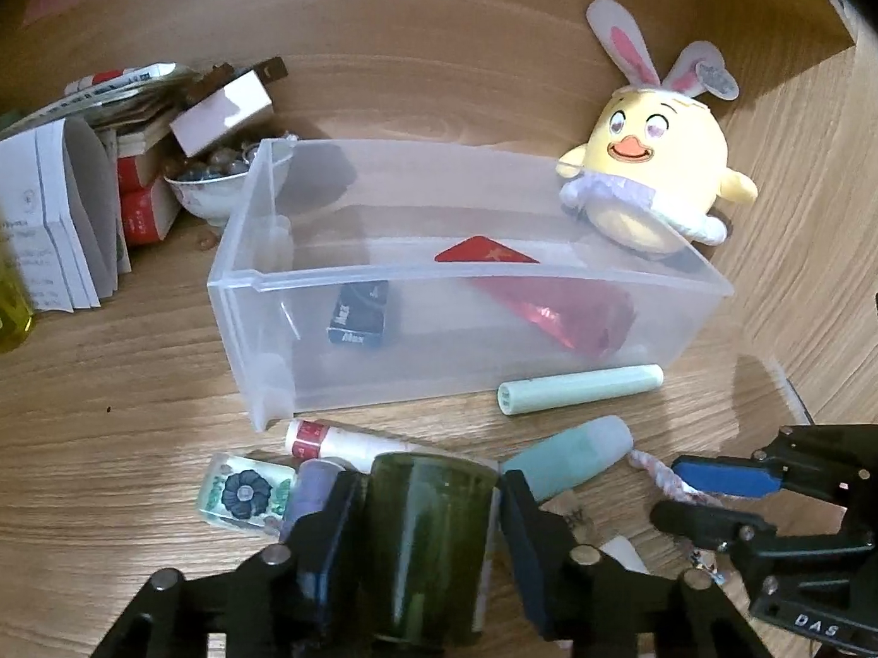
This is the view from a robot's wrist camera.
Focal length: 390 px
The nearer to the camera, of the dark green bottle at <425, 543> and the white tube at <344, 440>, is the dark green bottle.
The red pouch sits 15 cm from the camera.
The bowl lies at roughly 20 cm from the camera.
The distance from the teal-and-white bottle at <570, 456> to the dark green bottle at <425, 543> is 9 cm.
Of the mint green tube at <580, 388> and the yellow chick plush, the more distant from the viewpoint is the yellow chick plush.
